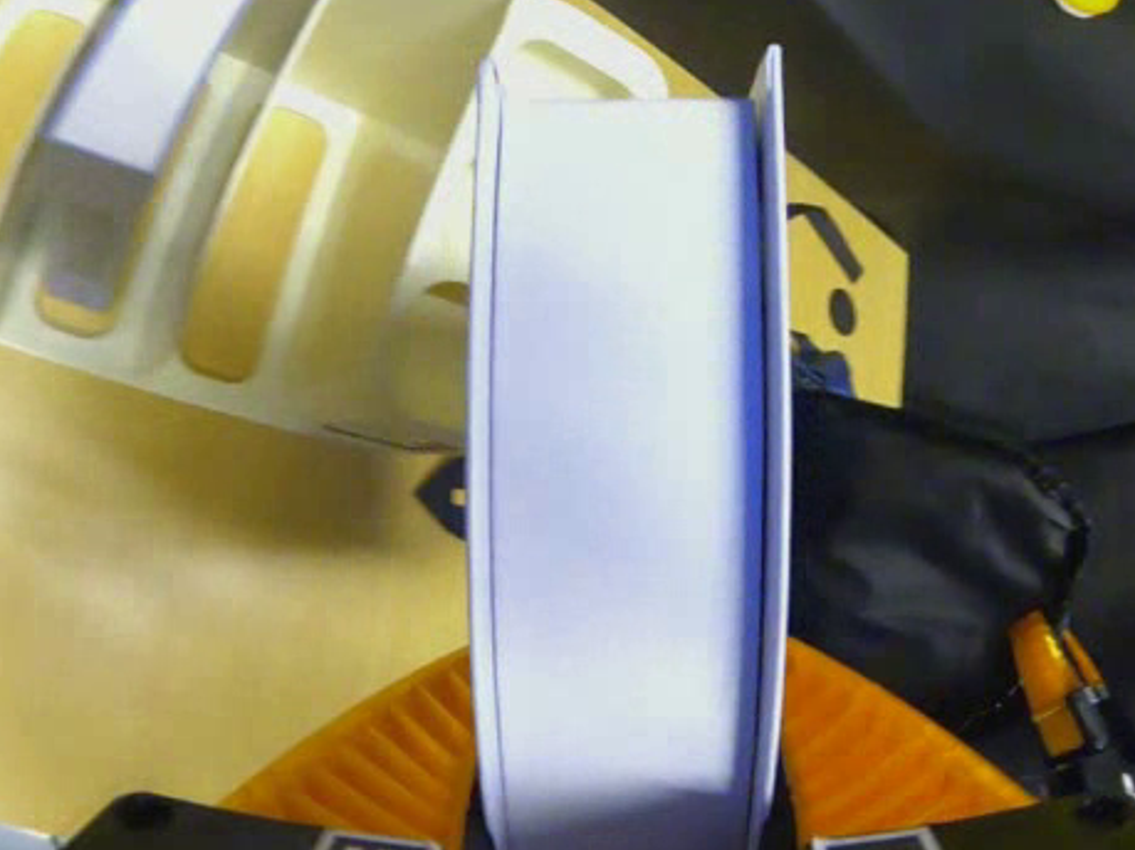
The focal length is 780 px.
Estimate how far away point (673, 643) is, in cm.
10.0
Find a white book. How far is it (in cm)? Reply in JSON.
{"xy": [621, 500], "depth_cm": 10.4}
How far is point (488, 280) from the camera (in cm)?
10.9
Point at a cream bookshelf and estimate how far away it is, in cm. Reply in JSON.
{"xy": [332, 250], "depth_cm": 43.7}
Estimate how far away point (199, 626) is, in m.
0.352
